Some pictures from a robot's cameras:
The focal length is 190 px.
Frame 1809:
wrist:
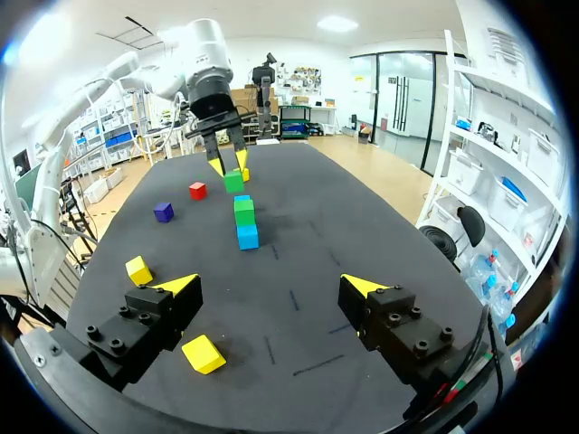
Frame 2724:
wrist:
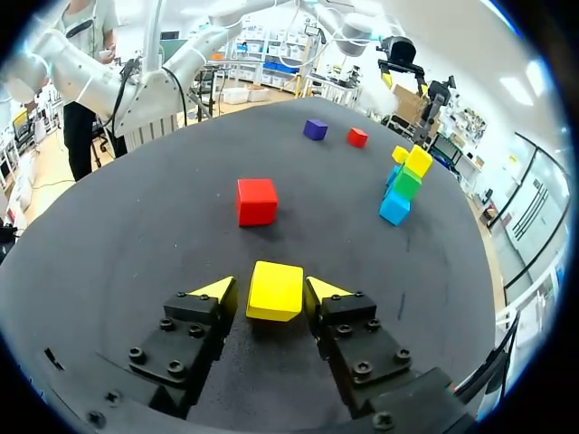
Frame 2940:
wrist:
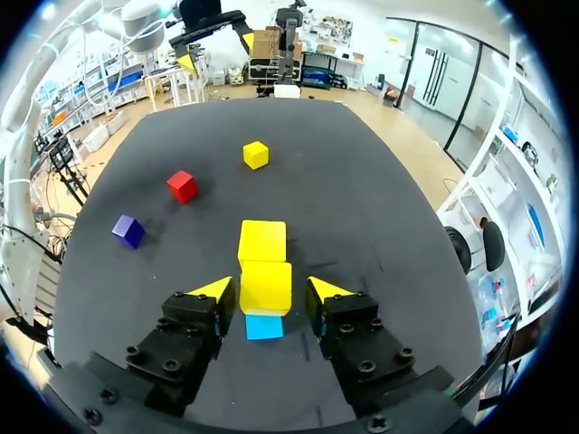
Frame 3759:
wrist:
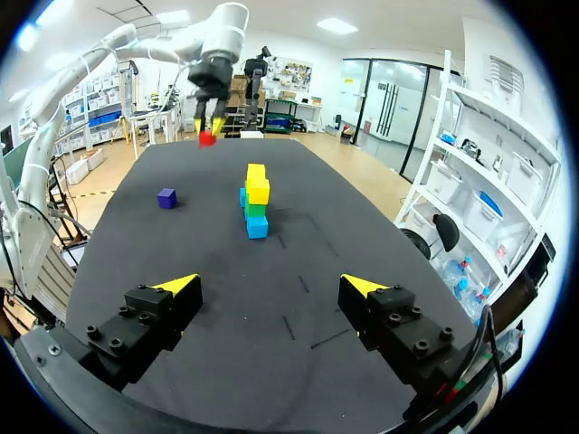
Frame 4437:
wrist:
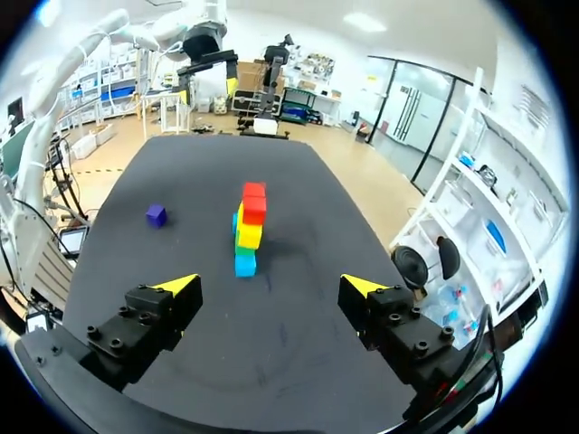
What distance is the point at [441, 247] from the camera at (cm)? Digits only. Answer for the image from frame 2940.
21.9
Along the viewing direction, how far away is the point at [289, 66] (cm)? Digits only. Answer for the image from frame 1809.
361.2
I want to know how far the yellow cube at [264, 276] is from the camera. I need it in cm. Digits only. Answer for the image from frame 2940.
11.1
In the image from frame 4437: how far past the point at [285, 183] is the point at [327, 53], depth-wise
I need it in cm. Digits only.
262.0
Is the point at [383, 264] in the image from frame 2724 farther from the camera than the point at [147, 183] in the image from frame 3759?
No.
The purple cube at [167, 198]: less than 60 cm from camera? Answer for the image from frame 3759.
Yes.
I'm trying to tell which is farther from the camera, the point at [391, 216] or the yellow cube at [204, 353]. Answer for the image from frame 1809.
point at [391, 216]
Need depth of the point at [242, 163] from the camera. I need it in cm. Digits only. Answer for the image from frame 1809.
31.2
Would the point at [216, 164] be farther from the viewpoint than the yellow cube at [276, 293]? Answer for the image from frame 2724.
Yes.
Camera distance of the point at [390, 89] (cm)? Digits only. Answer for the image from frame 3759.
279.2
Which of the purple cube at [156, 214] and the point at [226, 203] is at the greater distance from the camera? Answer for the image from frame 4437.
point at [226, 203]
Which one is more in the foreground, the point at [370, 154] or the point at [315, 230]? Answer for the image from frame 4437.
point at [315, 230]
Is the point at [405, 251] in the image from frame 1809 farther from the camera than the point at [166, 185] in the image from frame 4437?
No.
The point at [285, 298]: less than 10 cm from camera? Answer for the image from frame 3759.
No.
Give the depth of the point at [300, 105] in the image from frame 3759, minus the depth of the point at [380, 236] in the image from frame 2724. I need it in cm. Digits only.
385.8
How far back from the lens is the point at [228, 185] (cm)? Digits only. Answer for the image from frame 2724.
20.0
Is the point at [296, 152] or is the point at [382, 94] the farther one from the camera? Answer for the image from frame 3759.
point at [382, 94]
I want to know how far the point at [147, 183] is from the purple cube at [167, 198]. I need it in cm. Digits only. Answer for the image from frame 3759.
15.6
